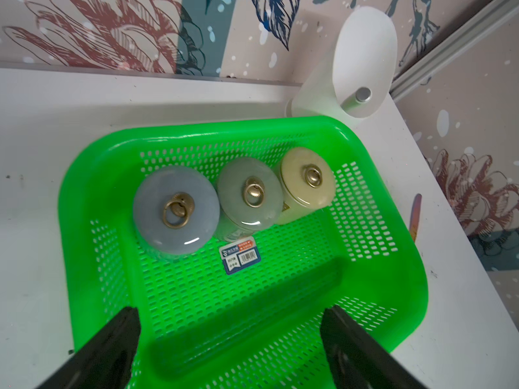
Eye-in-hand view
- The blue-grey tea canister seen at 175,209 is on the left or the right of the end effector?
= left
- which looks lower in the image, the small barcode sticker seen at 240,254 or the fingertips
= the fingertips
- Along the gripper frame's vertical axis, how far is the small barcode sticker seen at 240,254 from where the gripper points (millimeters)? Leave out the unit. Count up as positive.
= -120
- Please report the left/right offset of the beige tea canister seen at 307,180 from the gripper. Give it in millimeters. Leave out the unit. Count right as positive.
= 89
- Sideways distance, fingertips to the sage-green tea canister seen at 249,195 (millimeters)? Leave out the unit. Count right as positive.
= 18
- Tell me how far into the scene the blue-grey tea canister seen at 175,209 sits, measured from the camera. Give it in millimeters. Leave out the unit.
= 190
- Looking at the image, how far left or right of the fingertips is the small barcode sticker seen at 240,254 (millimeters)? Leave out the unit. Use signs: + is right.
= 11
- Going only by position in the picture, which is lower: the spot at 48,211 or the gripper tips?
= the gripper tips
